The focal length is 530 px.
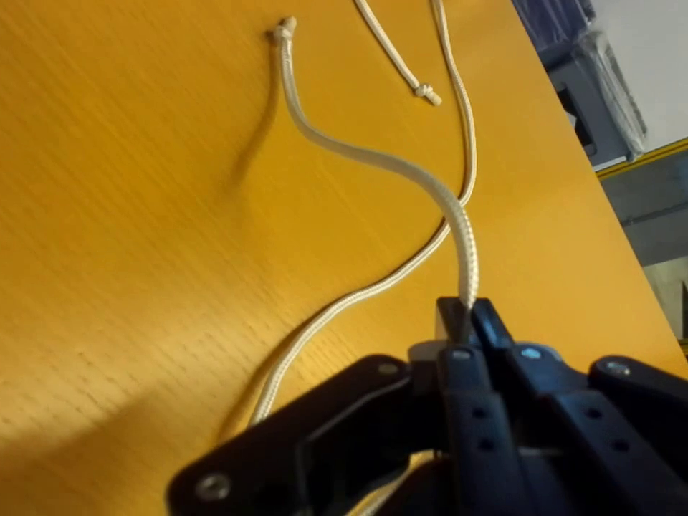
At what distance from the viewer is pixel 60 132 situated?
0.206m

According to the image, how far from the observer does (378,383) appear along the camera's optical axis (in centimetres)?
11.4

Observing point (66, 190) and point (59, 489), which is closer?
point (59, 489)

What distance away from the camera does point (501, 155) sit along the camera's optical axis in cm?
48.3

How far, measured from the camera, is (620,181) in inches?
147.78

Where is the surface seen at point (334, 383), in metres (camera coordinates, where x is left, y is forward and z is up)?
(0.002, 0.115, -0.028)

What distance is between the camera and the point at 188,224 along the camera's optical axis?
9.18 inches

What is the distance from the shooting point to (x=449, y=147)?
1.367 ft

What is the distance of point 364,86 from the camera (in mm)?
357

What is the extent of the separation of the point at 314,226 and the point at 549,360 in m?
0.180

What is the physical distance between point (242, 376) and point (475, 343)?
0.125 meters

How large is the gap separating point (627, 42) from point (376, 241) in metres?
2.760

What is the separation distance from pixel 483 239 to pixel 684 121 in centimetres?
284.8

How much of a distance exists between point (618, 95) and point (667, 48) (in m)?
0.842

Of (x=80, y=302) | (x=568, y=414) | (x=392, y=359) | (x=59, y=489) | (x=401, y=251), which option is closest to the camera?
(x=568, y=414)

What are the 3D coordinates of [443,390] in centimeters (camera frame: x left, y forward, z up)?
(-2.1, 10.9, -2.8)

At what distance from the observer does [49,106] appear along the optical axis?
0.205 meters

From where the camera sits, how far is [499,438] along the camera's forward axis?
89mm

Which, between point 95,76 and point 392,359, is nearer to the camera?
point 392,359

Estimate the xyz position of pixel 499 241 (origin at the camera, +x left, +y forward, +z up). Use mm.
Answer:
(-130, 436, 14)

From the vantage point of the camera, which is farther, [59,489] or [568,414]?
[59,489]

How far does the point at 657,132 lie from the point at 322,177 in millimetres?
3009

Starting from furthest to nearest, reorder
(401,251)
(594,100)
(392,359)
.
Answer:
(594,100) > (401,251) > (392,359)
